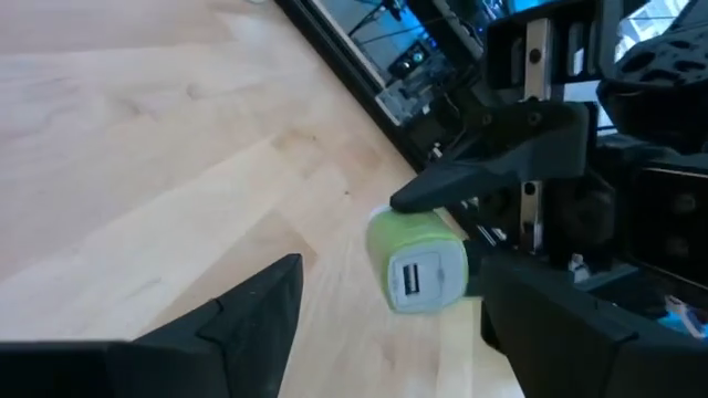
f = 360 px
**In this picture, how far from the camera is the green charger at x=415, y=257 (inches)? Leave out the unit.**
4.5

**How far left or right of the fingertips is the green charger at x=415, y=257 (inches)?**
right: 0.3

